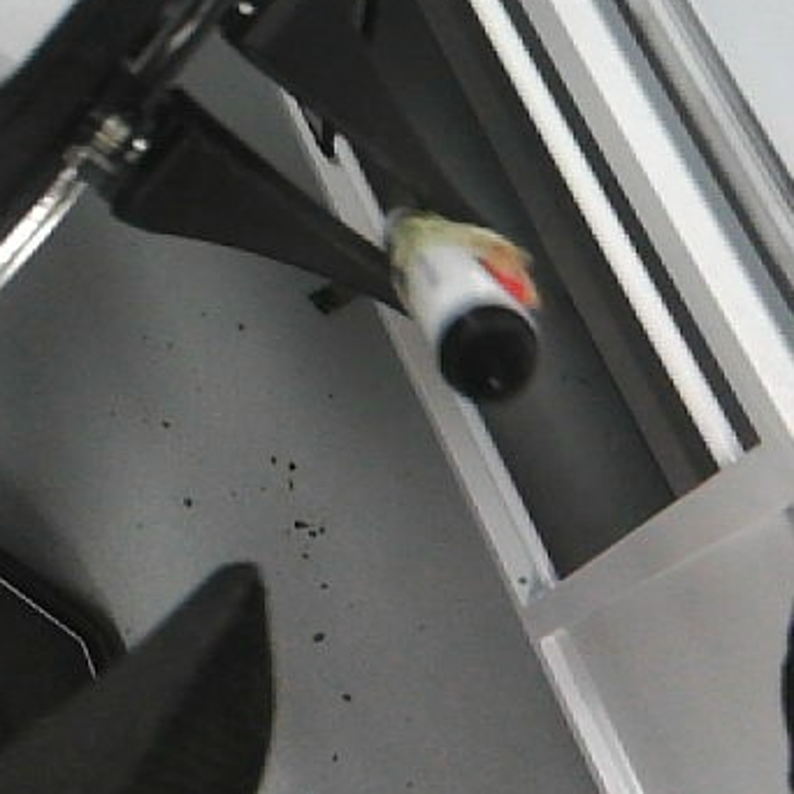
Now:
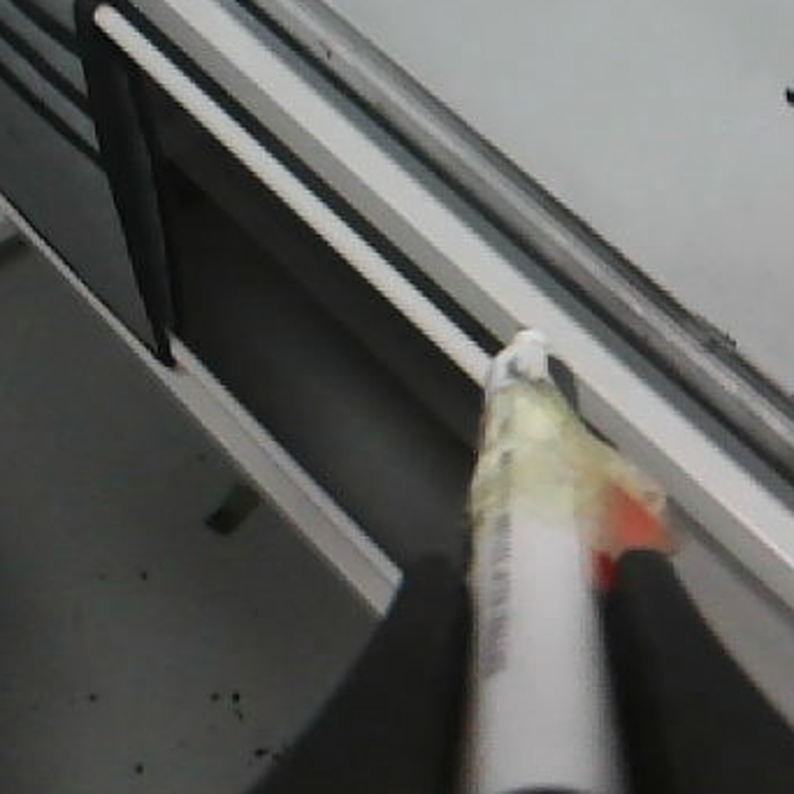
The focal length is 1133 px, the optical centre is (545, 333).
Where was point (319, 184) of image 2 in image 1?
[542, 58]
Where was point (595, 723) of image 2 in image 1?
moved
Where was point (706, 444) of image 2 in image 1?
out of view
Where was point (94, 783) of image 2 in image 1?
[145, 499]
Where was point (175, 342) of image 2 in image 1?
[340, 138]
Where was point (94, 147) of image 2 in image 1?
out of view
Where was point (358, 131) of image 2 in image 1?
[606, 27]
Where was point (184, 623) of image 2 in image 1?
[264, 384]
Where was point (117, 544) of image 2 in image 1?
[224, 290]
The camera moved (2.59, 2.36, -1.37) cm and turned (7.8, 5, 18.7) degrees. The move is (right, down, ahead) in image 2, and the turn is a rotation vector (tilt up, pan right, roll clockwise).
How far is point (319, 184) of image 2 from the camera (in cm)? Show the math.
In image 1: (542, 58)
Lens distortion: small
Corrected for the turn = (542, 58) rotated by (-7.8, -5, -18.7) degrees = (383, 244)
Shift in x = 383 - 319 = 64 px
Pixels from centre = 383 - 545 = -162 px
Depth = (focal length * move right - pixels from centre * move ahead) / shift = (1133 * 2.59 - (-162) * (-1.37)) / 64 = (2934.47 - 221.94) / 64 = 2712.53 / 64 = 42.4 cm
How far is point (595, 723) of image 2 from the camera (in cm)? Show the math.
In image 1: it moved, so can't triangulate
Estimated depth ~ 9.0 cm
